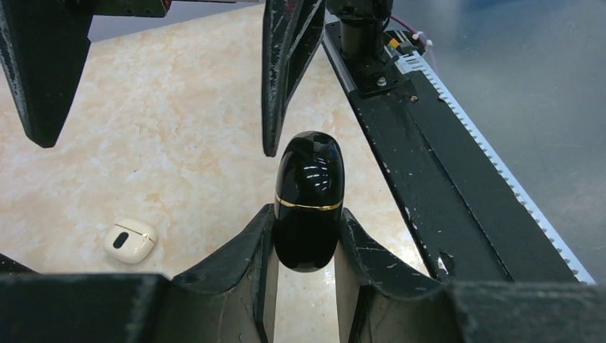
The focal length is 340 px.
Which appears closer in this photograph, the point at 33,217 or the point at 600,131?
the point at 600,131

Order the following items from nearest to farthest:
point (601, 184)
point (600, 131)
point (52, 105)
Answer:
point (52, 105), point (601, 184), point (600, 131)

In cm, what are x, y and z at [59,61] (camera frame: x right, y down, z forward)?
(-10.6, -4.8, 14.8)

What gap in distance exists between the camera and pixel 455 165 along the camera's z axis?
0.392 metres

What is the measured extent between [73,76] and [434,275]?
0.319 meters

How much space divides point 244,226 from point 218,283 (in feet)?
1.045

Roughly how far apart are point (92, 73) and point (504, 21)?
2.335 ft

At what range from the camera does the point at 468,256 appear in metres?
0.330

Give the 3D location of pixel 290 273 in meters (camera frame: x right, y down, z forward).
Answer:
(-0.012, 0.102, 0.343)

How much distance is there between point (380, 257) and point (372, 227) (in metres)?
0.281

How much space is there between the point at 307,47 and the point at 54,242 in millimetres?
400

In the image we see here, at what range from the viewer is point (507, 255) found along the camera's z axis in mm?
322

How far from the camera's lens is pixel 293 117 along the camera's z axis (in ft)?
1.568

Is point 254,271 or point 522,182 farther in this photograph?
point 522,182

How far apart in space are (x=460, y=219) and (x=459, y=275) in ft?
0.201

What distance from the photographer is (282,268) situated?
0.347 metres

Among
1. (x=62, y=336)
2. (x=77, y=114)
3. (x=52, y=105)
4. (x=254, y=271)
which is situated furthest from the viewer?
(x=77, y=114)

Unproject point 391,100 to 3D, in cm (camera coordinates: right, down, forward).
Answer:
(12.2, -9.9, 47.3)

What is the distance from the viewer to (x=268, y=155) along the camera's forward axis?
142 millimetres

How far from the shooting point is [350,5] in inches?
17.14

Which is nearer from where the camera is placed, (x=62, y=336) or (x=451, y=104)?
(x=62, y=336)

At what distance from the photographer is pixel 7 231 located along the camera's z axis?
41.5 cm

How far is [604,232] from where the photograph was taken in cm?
32.5
